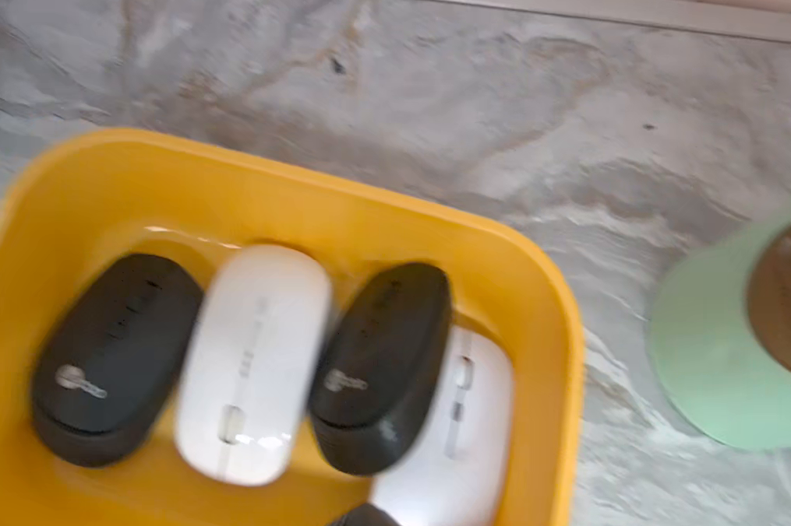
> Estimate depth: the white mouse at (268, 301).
23.5 centimeters
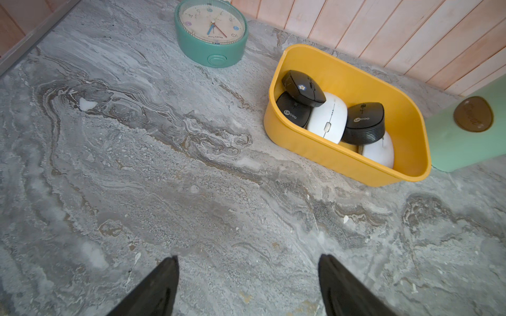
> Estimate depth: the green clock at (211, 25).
30.1 centimeters
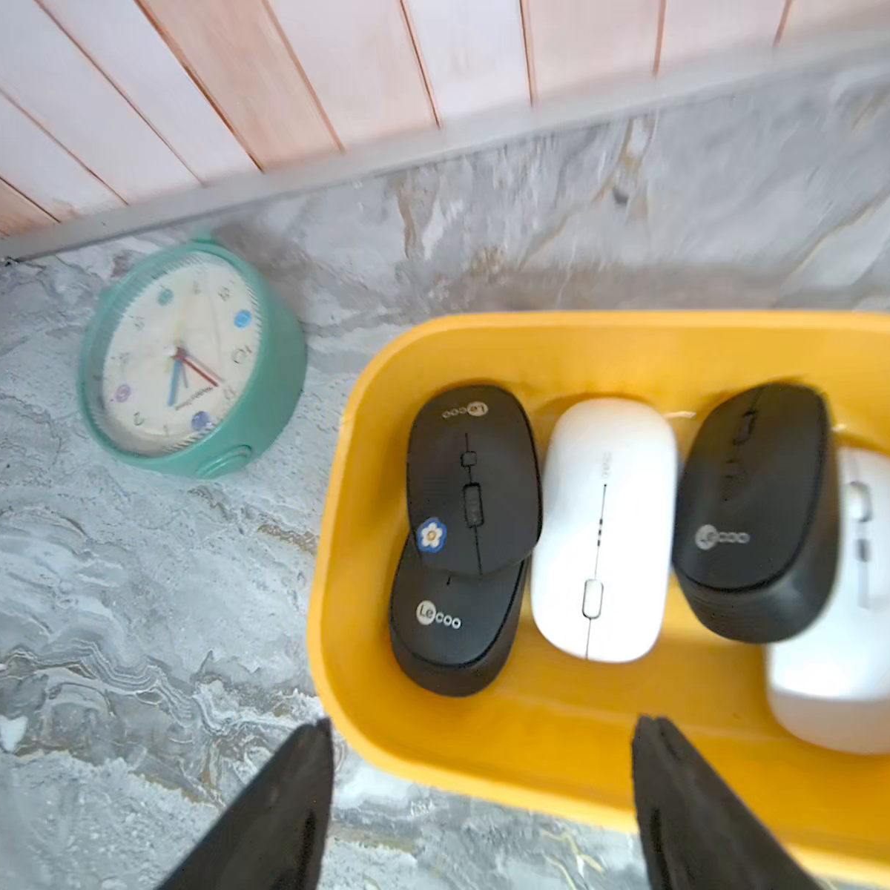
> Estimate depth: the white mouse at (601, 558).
20.1 centimeters
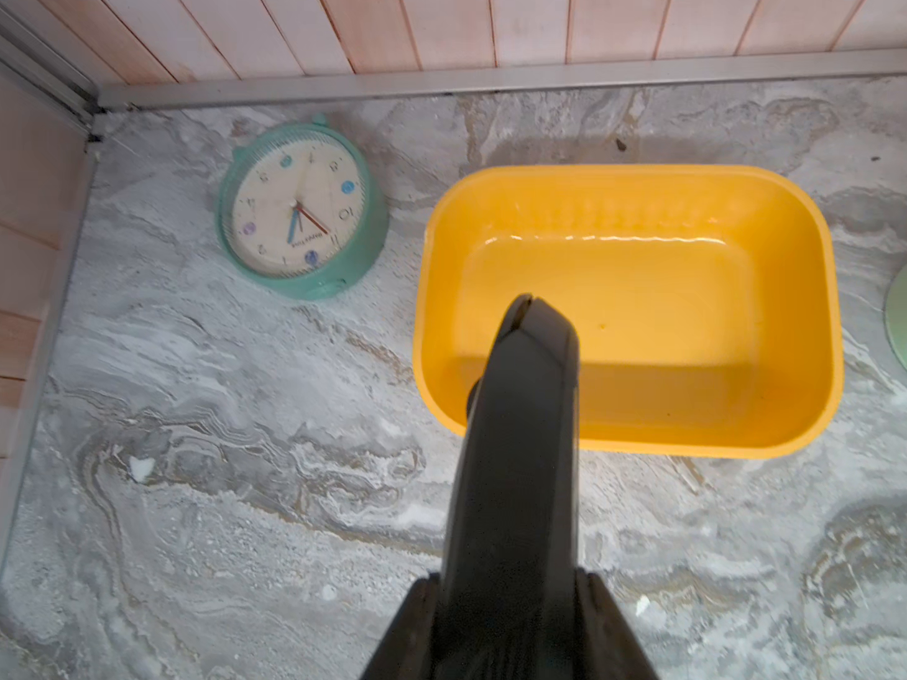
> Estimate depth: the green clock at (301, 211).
31.3 centimeters
